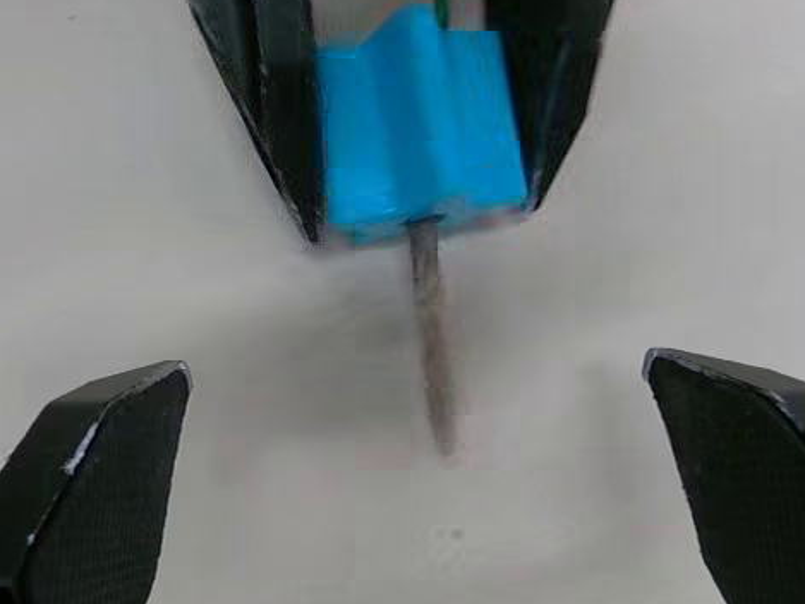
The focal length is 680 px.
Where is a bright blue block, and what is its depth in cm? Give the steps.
Location: (417, 119)
Endpoints: (394, 16), (429, 214)
Span in the image = √((429 - 394)² + (214 - 16)²) = 201 px
Real span ≈ 3.1 cm
Distance = focal length × real span / span in the image = 680 × 3.1 / 201 = 10.5 cm
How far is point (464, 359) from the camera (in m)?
0.125
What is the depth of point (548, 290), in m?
0.128
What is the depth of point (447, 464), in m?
0.124
